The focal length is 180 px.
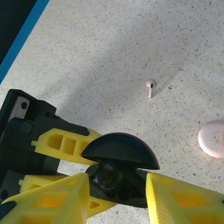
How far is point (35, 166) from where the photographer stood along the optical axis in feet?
0.464

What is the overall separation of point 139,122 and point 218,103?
122 mm

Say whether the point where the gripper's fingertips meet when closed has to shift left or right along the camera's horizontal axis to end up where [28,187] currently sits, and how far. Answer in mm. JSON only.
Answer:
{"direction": "left", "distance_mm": 56}

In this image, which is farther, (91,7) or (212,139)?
(91,7)

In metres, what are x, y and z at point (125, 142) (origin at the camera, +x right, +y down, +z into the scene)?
(0.007, 0.017, 0.102)

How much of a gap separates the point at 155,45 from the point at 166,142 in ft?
0.576

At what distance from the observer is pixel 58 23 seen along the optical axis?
1.607ft

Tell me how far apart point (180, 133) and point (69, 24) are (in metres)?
0.383

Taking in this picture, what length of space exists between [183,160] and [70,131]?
19.9cm

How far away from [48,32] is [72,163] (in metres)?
0.358

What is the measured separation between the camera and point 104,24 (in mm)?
405

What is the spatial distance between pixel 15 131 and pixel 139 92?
231mm

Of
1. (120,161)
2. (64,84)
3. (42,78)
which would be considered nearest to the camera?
(120,161)

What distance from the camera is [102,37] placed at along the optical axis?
0.399 meters

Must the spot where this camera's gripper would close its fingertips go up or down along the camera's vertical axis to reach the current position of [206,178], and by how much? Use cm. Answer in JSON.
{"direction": "down", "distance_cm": 5.5}

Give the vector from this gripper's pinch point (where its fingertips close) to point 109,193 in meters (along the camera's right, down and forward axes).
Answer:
(-0.004, 0.013, 0.014)

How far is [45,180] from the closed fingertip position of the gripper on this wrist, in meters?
0.054

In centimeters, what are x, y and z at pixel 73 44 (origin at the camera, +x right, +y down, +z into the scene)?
(-9.2, -16.2, 44.0)

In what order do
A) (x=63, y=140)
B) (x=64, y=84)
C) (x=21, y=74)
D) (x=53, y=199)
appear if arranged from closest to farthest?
1. (x=53, y=199)
2. (x=63, y=140)
3. (x=64, y=84)
4. (x=21, y=74)

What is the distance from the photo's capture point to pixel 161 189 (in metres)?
0.070

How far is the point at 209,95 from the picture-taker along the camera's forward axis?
0.267 metres

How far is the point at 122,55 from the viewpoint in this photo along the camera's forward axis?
1.184 ft

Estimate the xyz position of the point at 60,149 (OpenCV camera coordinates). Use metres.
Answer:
(-0.036, 0.027, 0.128)

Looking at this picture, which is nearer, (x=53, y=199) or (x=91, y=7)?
(x=53, y=199)

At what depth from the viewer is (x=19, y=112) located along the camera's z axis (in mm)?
151

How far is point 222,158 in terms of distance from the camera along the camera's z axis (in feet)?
0.788

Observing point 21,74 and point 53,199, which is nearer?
point 53,199
